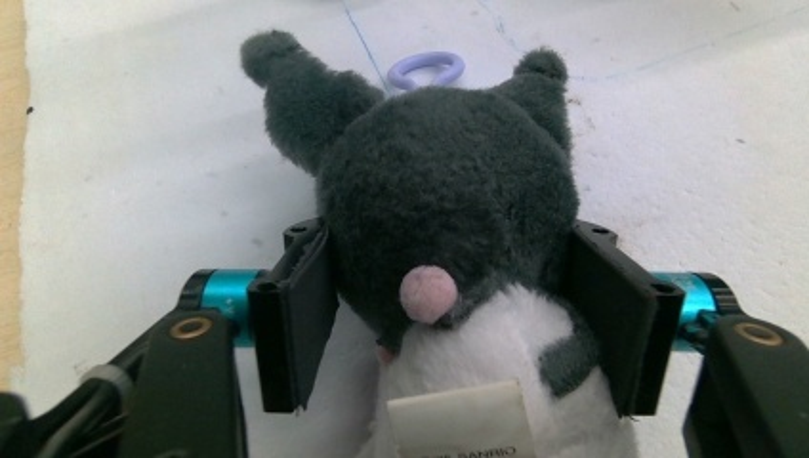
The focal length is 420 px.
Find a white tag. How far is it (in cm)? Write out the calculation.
Pixel: (458, 424)
Edges: (393, 438), (527, 417)
Apparent size = √((527 - 393)² + (438 - 417)²) = 136 px
Actual size ≈ 2.0 cm
Distance = focal length · actual size / apparent size = 420 · 2.0 / 136 = 6.2 cm
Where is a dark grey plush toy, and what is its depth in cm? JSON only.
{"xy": [449, 201], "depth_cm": 7.3}
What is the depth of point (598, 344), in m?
0.077
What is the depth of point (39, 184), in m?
0.146
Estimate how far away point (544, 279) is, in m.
0.082
